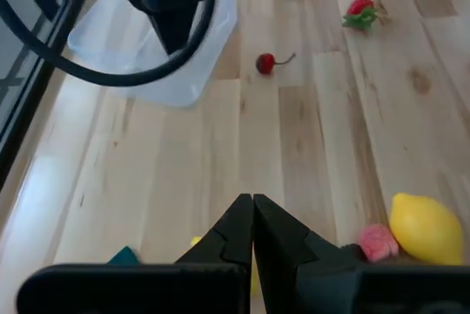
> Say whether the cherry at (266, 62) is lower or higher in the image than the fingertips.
In the image, the cherry at (266, 62) appears higher than the fingertips.
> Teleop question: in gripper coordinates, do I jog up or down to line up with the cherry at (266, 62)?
In the gripper's frame, pointing straight at the cherry at (266, 62) requires the gripper to move up.
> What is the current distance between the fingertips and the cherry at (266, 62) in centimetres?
From the end effector fingertips to the cherry at (266, 62) it is 25.9 cm.
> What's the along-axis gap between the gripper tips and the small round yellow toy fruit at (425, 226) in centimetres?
The small round yellow toy fruit at (425, 226) lies ahead of the gripper tips, along the gripper axis, by 8.0 cm.
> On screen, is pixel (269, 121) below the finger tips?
No.
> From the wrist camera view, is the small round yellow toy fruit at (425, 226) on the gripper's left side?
No.
